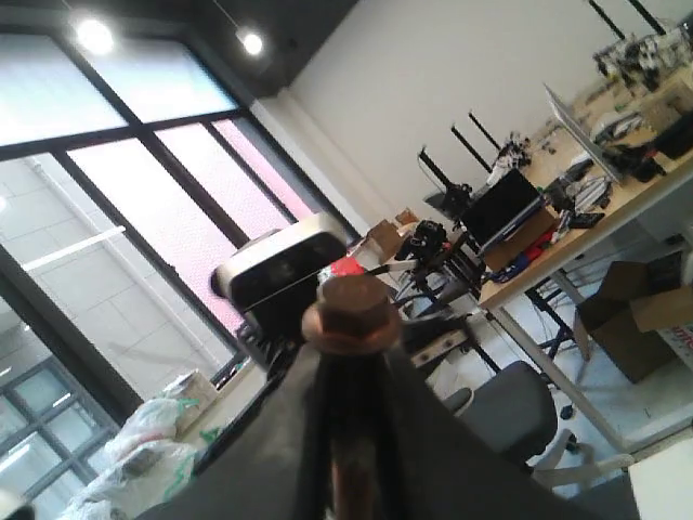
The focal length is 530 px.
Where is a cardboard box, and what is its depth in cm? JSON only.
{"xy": [501, 254], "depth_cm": 190.7}
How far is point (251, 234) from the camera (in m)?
4.020
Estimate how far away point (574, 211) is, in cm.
188.8
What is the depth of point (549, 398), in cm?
180.5
